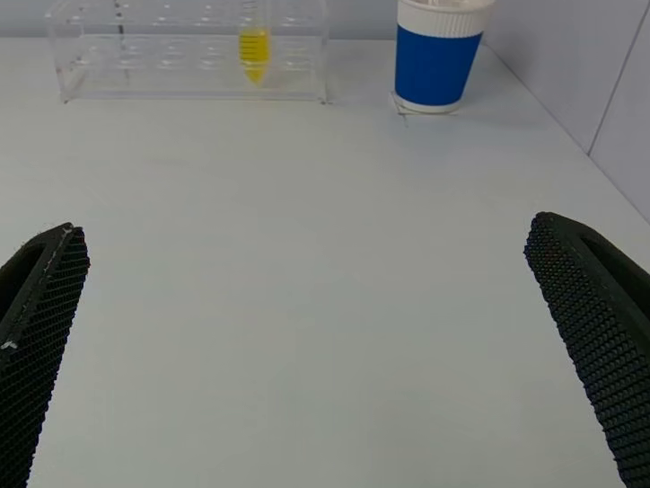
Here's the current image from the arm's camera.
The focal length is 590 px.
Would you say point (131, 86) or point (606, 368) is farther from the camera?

I'd go with point (131, 86).

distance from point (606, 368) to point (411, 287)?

It's about 9.2 in.

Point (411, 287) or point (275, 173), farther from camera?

Farther: point (275, 173)

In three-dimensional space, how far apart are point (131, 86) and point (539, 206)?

Roughly 13.9 in in a straight line.

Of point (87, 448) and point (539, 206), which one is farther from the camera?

It would be point (539, 206).

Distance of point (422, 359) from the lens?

11.4 in, roughly.

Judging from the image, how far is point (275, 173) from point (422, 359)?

Just about 7.4 in.

